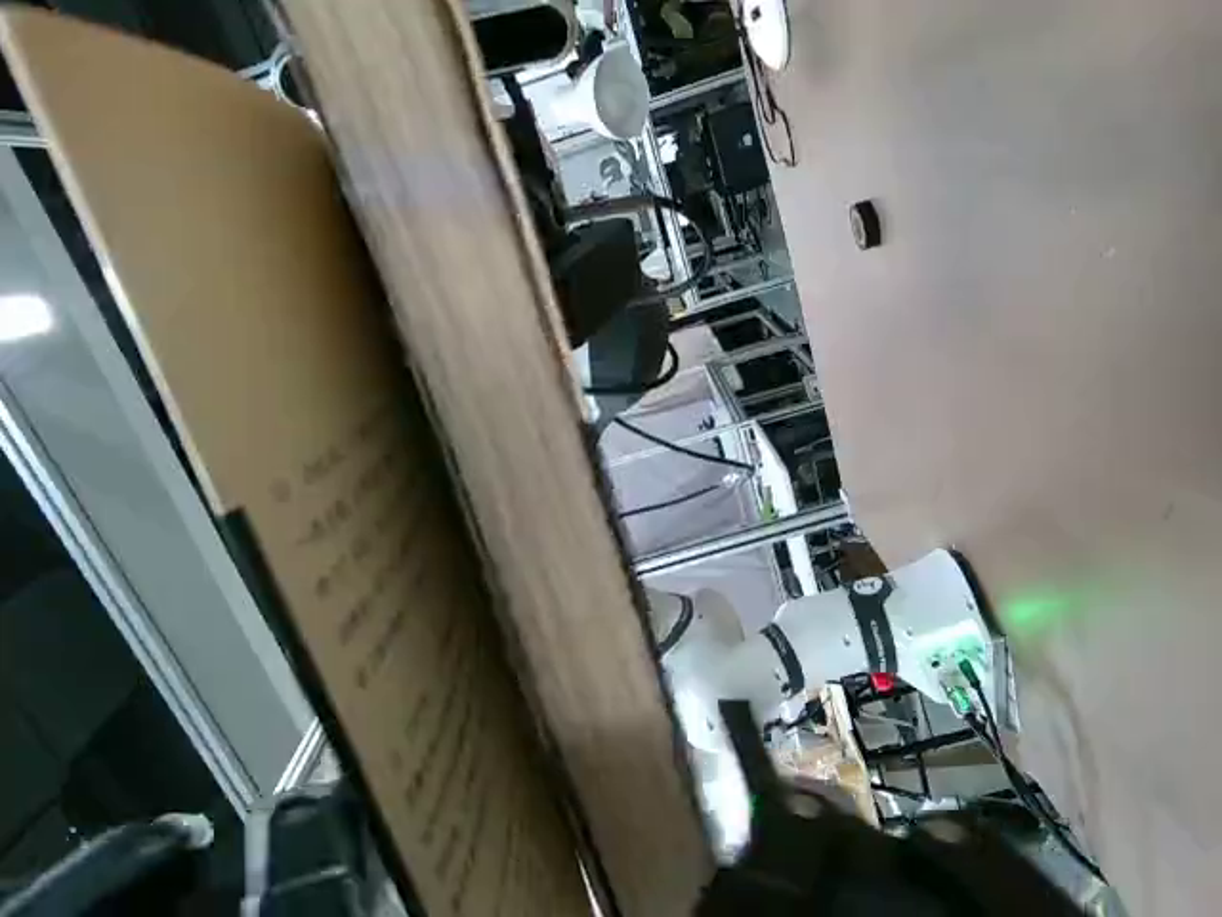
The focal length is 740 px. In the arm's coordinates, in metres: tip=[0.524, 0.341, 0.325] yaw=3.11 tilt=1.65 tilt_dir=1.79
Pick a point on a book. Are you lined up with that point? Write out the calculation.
Book: pixel (375, 411)
Spot straight below the gripper: (572, 720)
Error right in the image ~ -0.072 m
Error up in the image ~ -0.016 m (as if seen from straight overhead; perspective puts the point's pixel above the landing spot)
Image right, in the arm's axes = (cos(yaw), sin(yaw)) = (cos(3.11), sin(3.11)) = (-1.000, 0.032)
Image up, in the arm's axes = (-sin(yaw), cos(yaw)) = (-0.032, -1.000)
Move = error right * image right + error up * image up = -0.072 * (-1.000, 0.032) + (-0.016) * (-0.032, -1.000) = (0.073, 0.014) m
Target = tip + move = (0.524, 0.341) + (0.073, 0.014) = (0.597, 0.355) m
Distance to move = sqrt(0.073**2 + 0.014**2) = 0.074 m
Lined up (within 0.02 m)? 0.074 >= 0.02, so no
